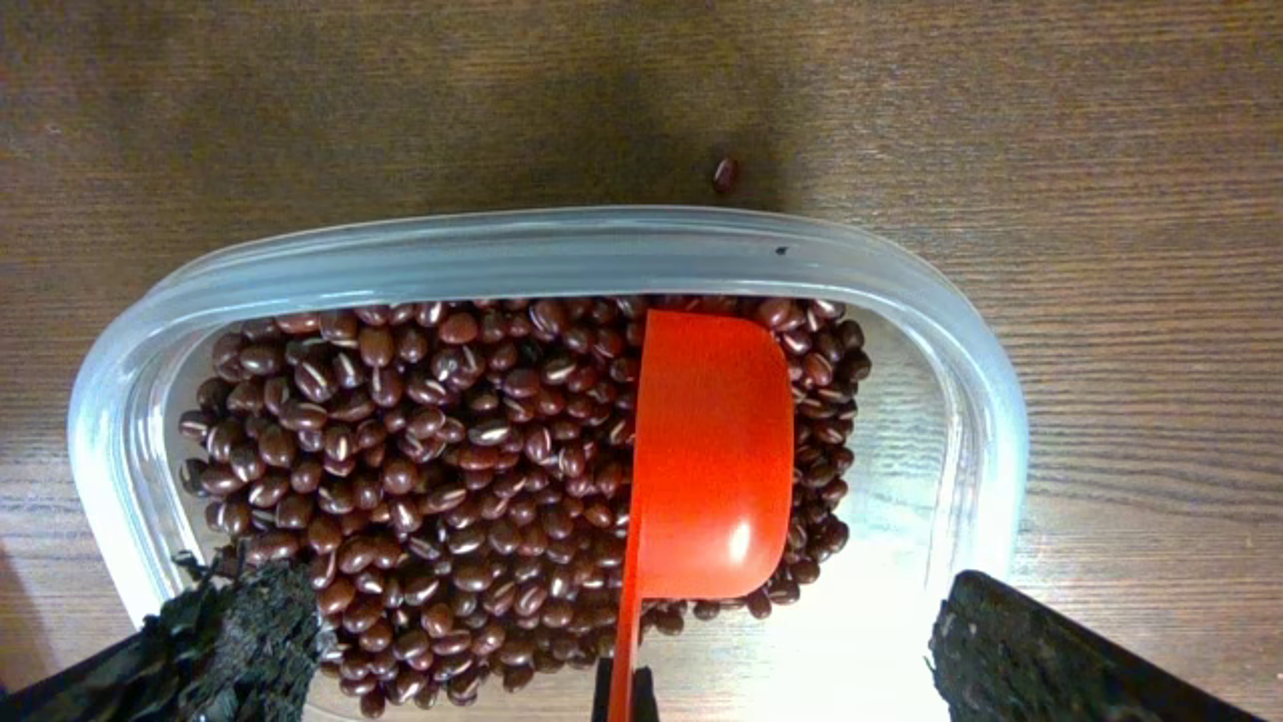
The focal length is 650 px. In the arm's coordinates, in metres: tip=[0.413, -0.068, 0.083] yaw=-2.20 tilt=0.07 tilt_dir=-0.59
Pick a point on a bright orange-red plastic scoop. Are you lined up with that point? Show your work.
Bright orange-red plastic scoop: at (714, 398)
Going straight down, the gripper lands at: (635, 528)
Offset right in the image ≈ 0.012 m
Offset up in the image ≈ 0.020 m
Image right, in the arm's axes = (cos(yaw), sin(yaw)) = (cos(-2.20), sin(-2.20)) = (-0.589, -0.808)
Image up, in the arm's axes = (-sin(yaw), cos(yaw)) = (0.808, -0.589)
Move = offset right × image right + offset up × image up = 0.012 × (-0.589, -0.808) + 0.020 × (0.808, -0.589) = (0.009, -0.021) m
Target = tip + move = (0.413, -0.068) + (0.009, -0.021) = (0.422, -0.089) m
Length of the move = √(0.009² + (-0.021)²) = 0.023 m
Lined up (within 0.02 m)? 0.023 ≥ 0.02, so no
